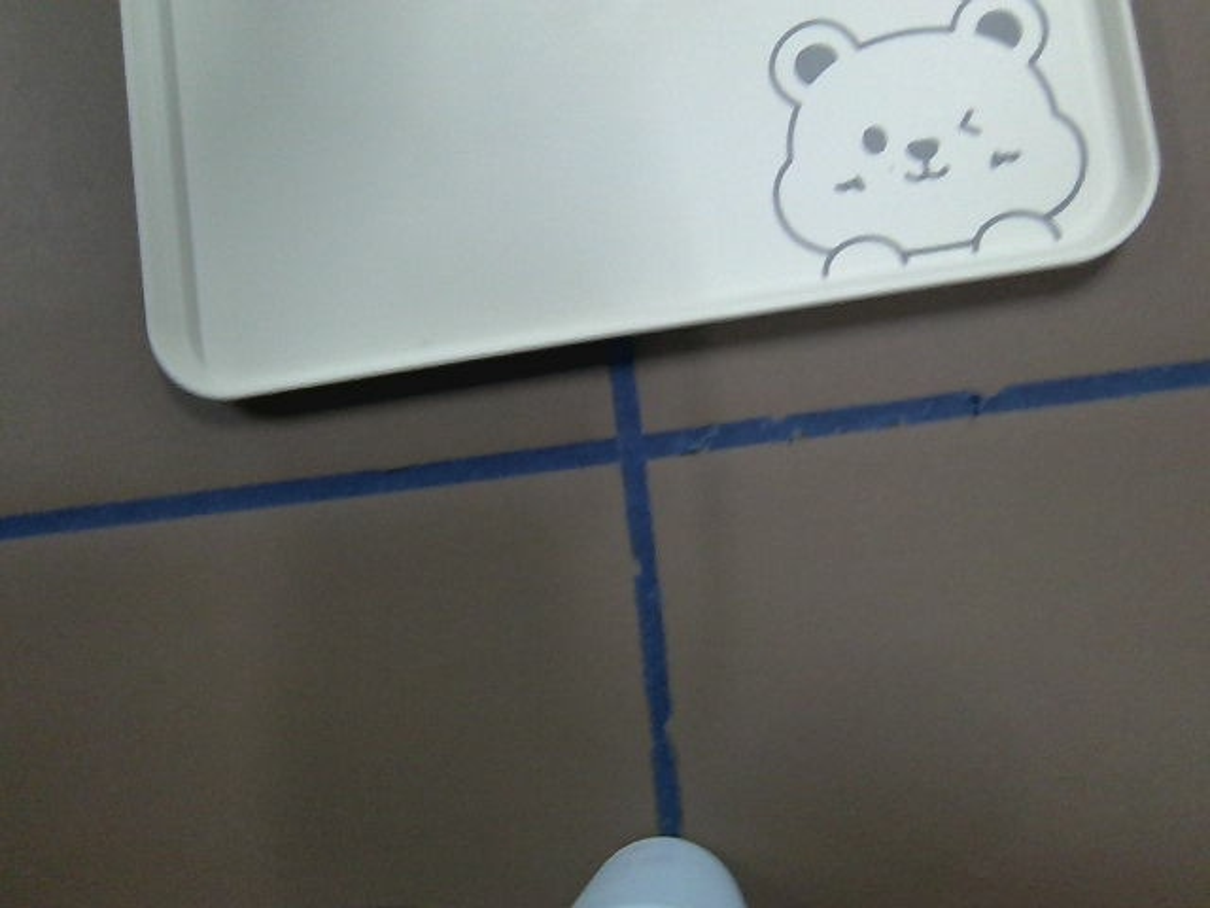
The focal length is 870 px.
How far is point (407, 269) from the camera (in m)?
0.346
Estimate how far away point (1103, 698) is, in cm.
30.8
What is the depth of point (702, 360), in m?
0.332
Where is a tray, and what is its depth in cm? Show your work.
Pixel: (475, 190)
Opposite edges: (137, 200), (1152, 200)
Size in the image = 1152 - 137 = 1015 px
Physical size ≈ 39.0 cm
Depth = focal length · physical size / size in the image = 870 · 39.0 / 1015 = 33.4 cm
